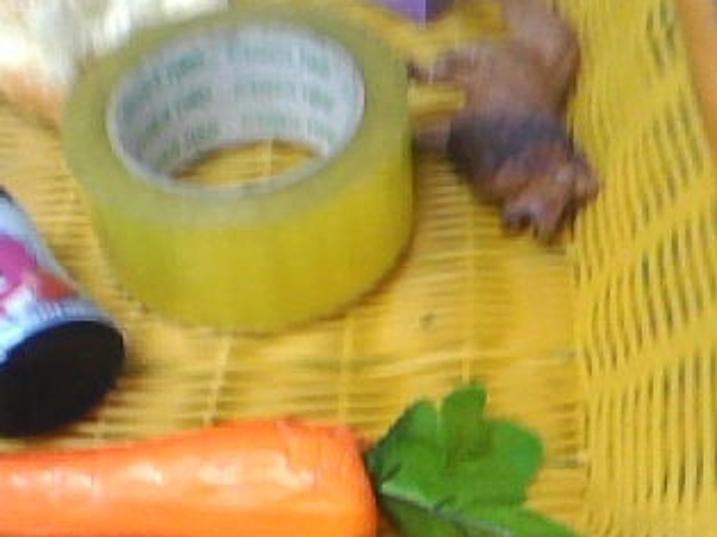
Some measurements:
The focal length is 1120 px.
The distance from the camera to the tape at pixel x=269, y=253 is 13.0 in.
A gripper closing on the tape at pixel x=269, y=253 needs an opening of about 3.9 in.
